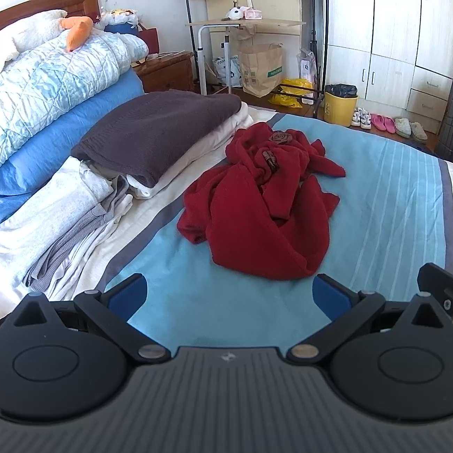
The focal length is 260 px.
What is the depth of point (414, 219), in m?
0.39
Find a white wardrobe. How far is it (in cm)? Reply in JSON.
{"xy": [396, 49], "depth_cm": 121.5}
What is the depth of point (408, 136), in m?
1.43
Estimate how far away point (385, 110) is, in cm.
155.3
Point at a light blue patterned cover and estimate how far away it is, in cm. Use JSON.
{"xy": [78, 71], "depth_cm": 50.1}
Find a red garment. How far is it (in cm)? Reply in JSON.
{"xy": [264, 225], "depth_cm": 34.9}
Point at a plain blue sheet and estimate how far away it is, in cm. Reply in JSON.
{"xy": [32, 166], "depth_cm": 48.4}
